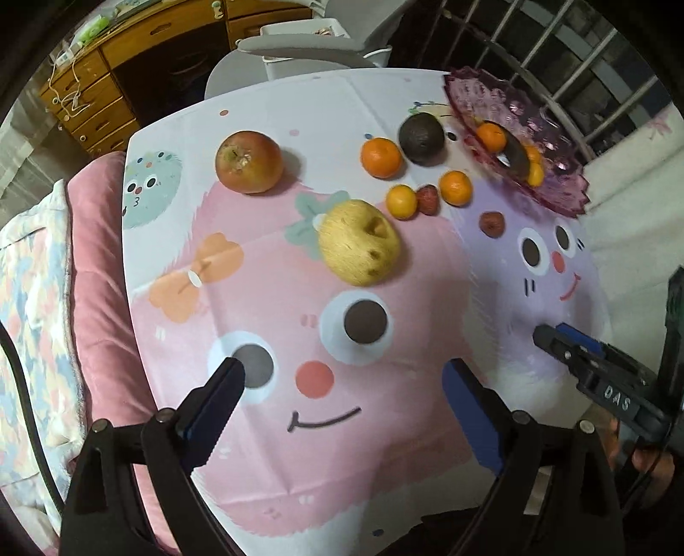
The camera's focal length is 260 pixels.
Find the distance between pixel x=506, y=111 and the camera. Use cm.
The depth is 30.5 cm.
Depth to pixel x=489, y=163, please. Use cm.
Depth: 24.0 cm.
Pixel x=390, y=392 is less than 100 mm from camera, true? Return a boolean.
false
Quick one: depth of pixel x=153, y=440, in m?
I'd estimate 0.054 m.
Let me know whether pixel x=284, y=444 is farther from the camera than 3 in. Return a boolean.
true
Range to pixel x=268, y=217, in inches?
About 9.9 in.
